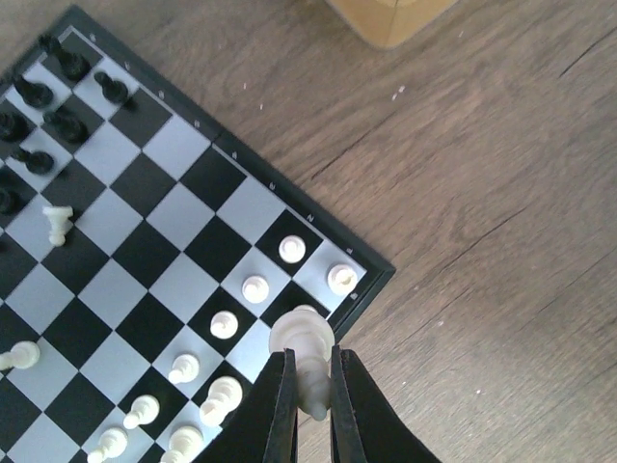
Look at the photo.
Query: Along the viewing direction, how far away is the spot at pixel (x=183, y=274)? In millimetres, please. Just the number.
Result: 234
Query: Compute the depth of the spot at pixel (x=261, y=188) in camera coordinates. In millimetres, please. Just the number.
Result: 240
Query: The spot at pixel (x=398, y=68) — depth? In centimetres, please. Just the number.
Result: 26.6
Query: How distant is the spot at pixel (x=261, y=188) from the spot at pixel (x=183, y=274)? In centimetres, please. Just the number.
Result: 7.2
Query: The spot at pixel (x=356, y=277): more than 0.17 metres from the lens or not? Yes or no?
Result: Yes.
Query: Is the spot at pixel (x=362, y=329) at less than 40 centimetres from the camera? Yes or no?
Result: Yes.
